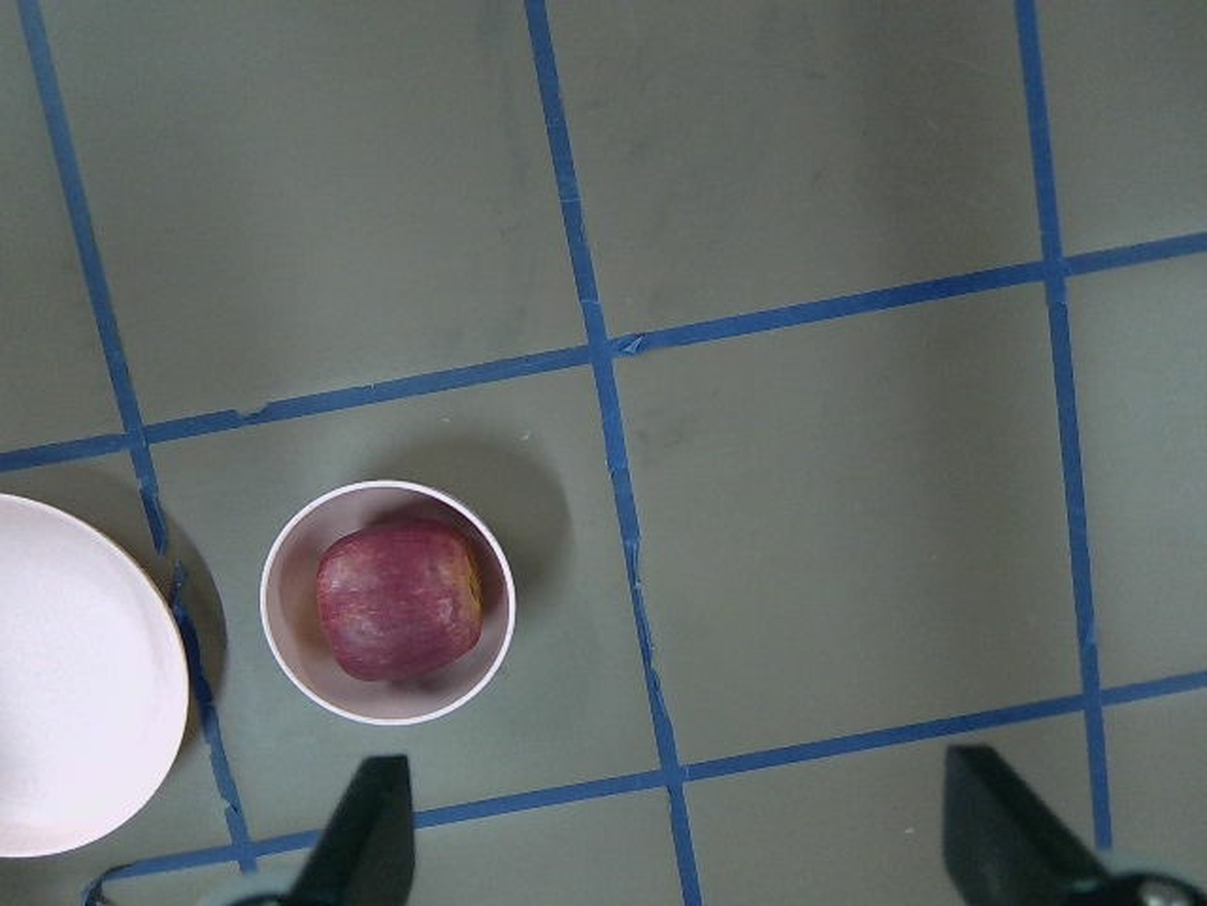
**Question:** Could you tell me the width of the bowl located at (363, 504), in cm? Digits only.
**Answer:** 11.8

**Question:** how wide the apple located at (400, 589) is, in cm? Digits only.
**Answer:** 7.3

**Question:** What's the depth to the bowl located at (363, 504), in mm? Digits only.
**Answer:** 435

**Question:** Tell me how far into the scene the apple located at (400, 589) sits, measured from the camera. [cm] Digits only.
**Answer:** 39.7

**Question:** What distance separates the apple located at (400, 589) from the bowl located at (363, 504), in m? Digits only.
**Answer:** 0.059

